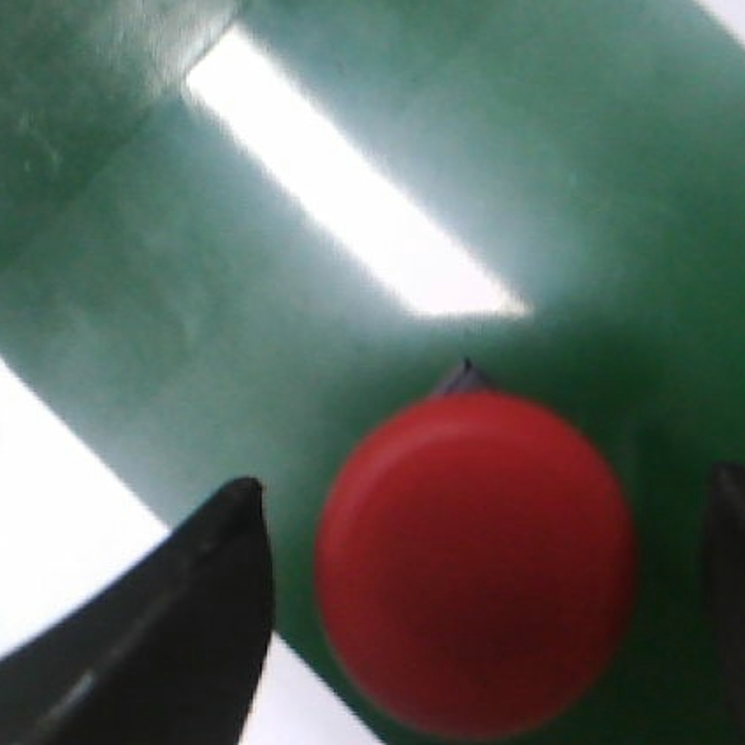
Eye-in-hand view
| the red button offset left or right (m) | left: 0.003 |
